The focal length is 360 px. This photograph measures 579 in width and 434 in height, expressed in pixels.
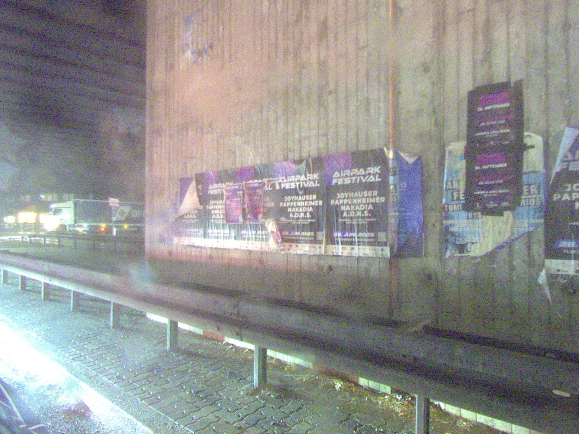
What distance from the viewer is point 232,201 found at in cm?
388

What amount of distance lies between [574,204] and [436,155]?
86 centimetres

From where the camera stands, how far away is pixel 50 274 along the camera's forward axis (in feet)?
17.0

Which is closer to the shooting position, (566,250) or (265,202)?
(566,250)

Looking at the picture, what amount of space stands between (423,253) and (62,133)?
54.4 feet

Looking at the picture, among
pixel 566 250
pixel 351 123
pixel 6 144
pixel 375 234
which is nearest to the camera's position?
pixel 566 250

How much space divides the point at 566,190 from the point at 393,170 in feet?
3.53

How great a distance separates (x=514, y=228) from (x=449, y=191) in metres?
0.47

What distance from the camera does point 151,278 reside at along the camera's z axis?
28.6 ft

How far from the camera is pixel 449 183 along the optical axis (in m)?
2.52

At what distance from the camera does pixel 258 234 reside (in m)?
3.65

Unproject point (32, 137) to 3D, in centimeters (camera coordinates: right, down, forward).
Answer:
(-1087, -325, 1534)

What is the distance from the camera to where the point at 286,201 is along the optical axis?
339cm

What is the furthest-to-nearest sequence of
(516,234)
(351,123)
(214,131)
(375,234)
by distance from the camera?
(214,131)
(351,123)
(375,234)
(516,234)

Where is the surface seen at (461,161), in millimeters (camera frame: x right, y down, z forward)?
(1179, -368, 2453)

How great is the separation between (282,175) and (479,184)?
170 centimetres

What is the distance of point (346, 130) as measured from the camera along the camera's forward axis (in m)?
3.00

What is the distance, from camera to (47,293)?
250 inches

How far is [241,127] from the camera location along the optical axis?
12.5 feet

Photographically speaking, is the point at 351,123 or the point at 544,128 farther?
the point at 351,123

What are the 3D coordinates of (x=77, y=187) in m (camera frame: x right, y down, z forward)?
(-33.02, -4.51, 56.48)

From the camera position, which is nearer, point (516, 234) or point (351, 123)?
point (516, 234)

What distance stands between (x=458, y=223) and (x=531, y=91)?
2.88ft
